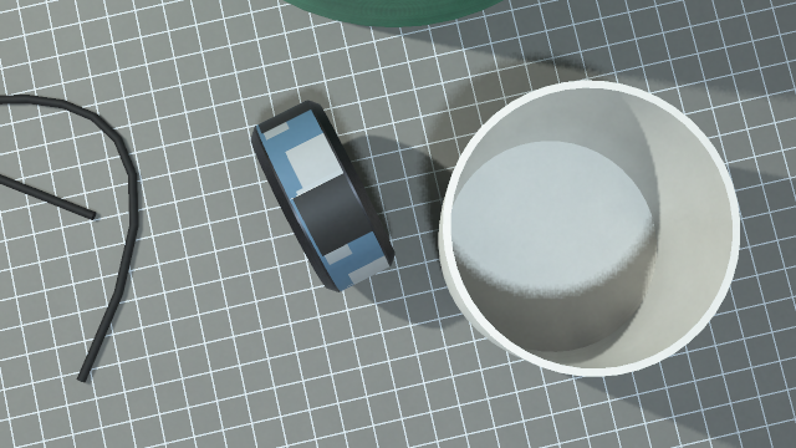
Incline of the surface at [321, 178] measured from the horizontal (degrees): 2°
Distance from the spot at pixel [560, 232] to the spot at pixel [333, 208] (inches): 5 inches
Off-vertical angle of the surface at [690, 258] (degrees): 1°
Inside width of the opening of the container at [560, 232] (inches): 4 inches
